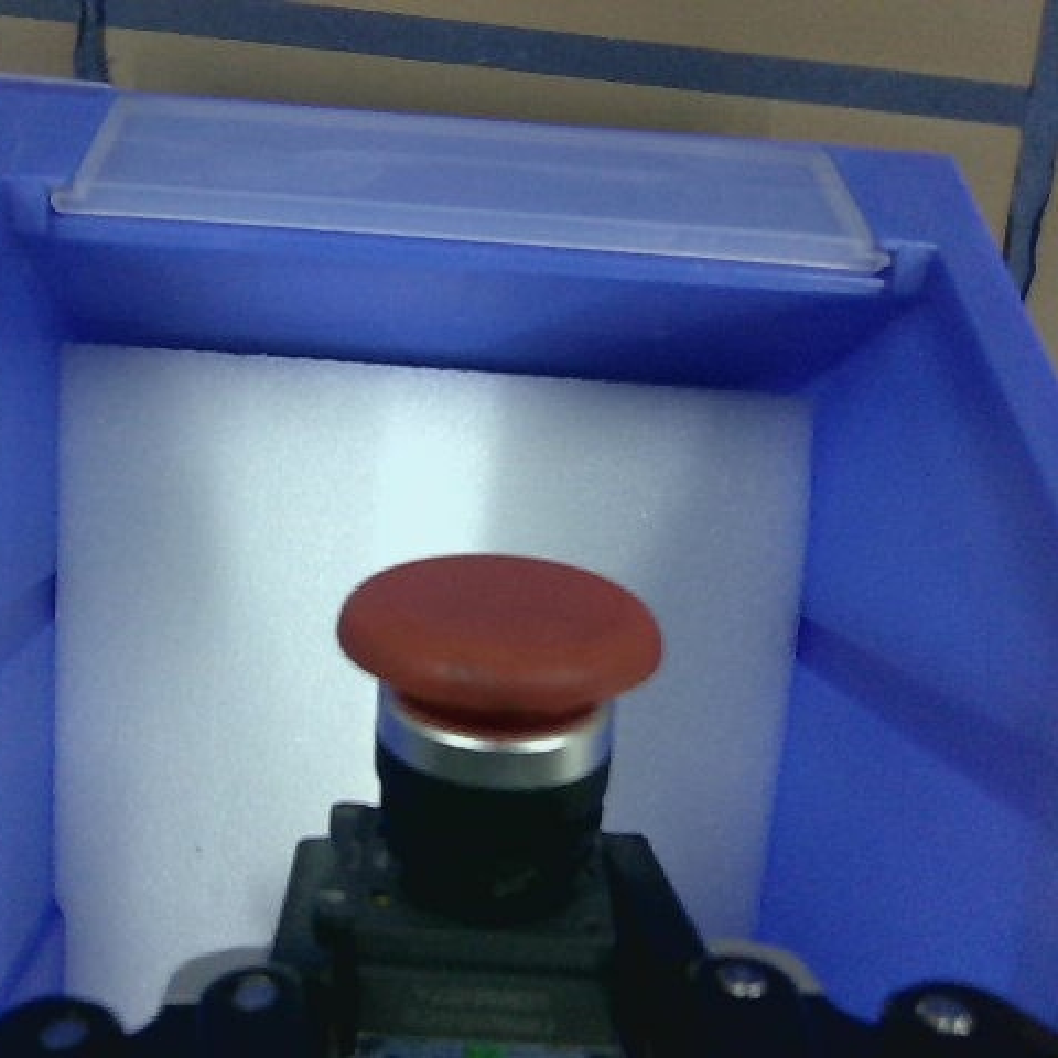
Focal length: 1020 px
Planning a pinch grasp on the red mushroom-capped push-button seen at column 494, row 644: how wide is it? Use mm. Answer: ~40mm
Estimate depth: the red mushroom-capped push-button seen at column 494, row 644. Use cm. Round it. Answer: ~12cm
